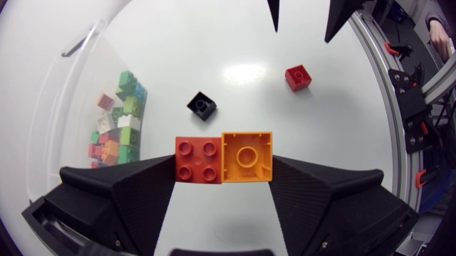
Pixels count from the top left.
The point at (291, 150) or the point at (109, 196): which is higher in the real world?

the point at (109, 196)

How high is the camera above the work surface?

0.229 metres

